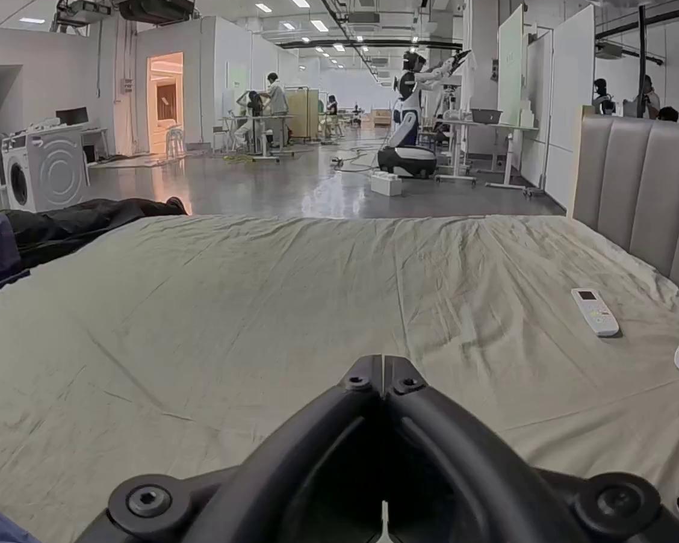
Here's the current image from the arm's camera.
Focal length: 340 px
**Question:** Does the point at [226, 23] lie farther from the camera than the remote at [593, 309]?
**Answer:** Yes.

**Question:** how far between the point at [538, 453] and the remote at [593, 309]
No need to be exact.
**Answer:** 0.3 m.

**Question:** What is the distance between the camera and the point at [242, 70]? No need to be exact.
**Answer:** 6.7 m.

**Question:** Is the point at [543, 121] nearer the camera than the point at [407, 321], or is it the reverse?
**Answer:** The point at [407, 321].

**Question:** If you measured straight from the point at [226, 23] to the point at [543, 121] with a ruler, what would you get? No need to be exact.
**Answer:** 6.8 m.

